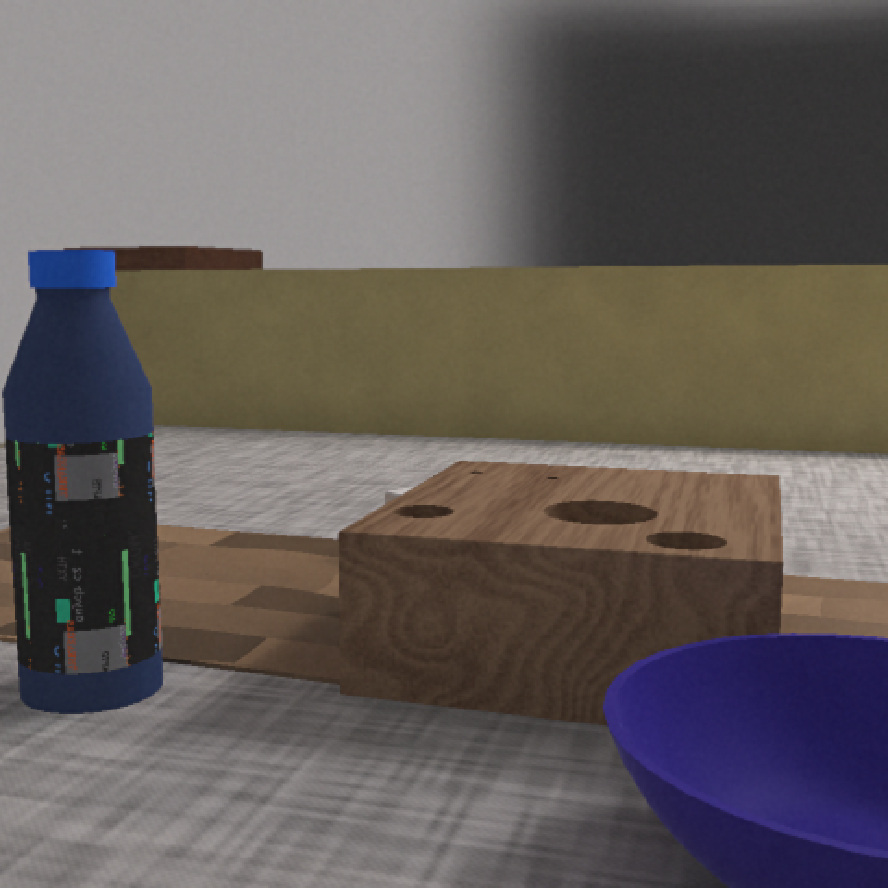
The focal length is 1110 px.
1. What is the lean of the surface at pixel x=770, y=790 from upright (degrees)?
53°
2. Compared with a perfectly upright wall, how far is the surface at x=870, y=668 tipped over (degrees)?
25°
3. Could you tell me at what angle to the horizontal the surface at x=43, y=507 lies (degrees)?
90°
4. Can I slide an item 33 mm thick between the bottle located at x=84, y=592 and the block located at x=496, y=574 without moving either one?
yes
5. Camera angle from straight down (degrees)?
82°
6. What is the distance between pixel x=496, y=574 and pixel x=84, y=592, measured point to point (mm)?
146 mm
